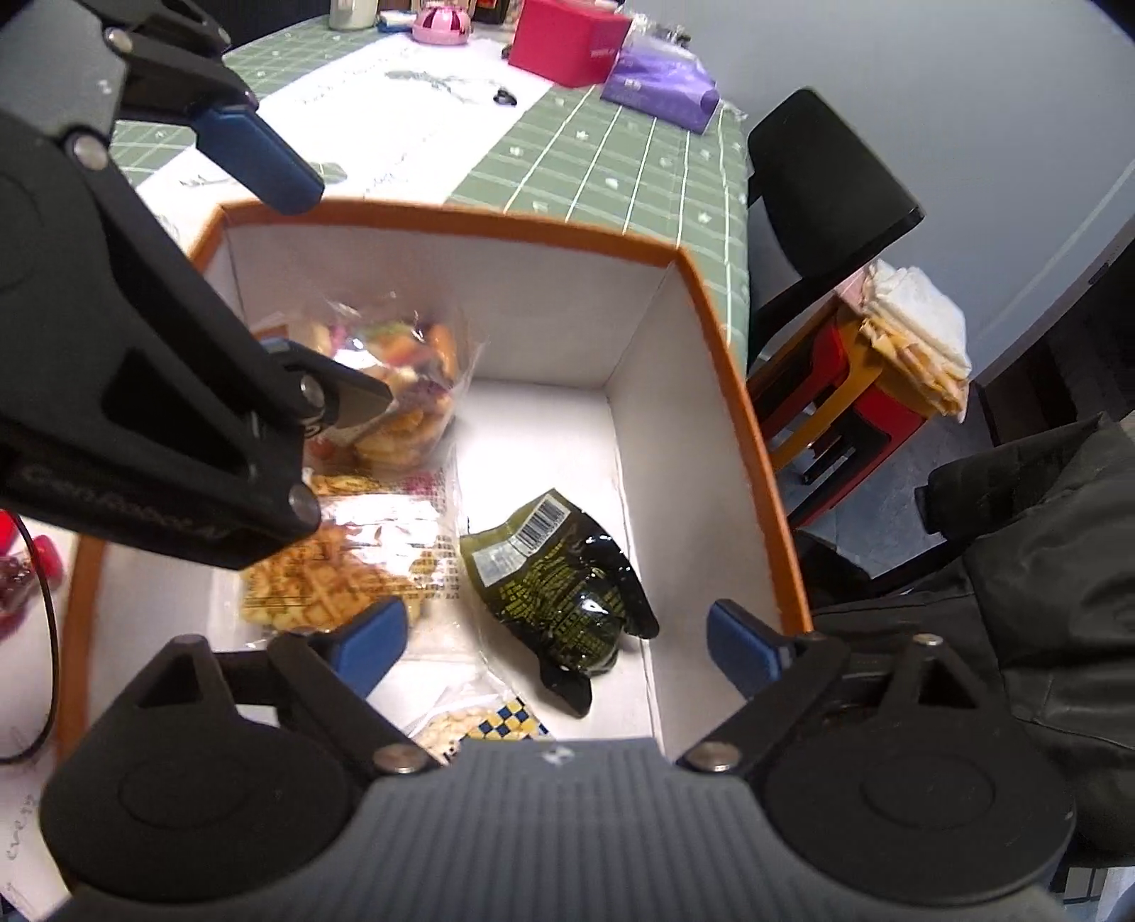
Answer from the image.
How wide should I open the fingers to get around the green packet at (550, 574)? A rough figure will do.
Roughly 6 cm
